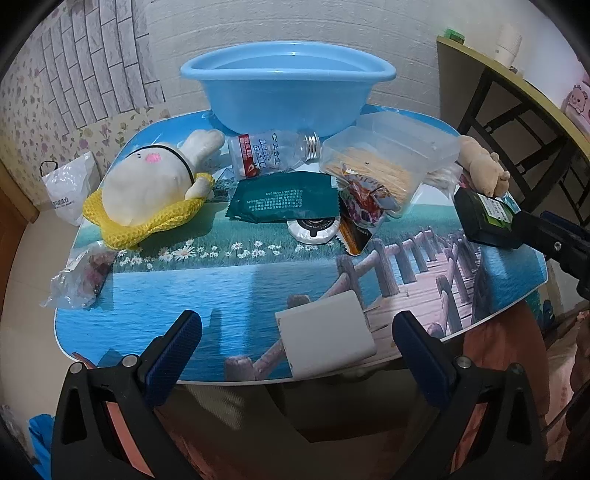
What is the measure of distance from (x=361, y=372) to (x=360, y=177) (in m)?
0.127

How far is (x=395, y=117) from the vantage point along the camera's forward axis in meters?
0.215

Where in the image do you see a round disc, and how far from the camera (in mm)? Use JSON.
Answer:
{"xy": [313, 227], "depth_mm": 154}

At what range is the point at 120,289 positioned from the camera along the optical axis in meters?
0.135

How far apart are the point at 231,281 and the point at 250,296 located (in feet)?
0.057

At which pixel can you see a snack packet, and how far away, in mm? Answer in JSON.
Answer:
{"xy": [361, 199], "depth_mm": 139}

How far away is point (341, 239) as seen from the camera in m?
0.154

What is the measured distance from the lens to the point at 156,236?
16.0cm

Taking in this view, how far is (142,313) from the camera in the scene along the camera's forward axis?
127mm

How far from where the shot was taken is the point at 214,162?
20.9cm

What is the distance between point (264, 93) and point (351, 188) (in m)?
0.114

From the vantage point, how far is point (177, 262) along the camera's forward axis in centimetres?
14.9

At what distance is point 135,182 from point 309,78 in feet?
0.465

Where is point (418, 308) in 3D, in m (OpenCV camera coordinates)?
(0.085, 0.043, 0.136)

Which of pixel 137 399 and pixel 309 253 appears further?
pixel 309 253

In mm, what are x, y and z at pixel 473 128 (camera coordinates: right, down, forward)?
(605, -403, 513)

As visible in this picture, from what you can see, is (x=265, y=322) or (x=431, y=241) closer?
(x=265, y=322)

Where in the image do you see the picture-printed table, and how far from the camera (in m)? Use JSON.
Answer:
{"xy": [221, 281], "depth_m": 0.143}

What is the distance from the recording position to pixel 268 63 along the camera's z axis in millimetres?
273

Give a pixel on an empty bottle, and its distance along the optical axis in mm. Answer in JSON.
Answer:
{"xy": [273, 151], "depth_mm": 179}

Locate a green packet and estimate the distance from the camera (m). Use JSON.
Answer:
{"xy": [284, 197], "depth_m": 0.162}

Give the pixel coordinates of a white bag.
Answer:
(70, 192)
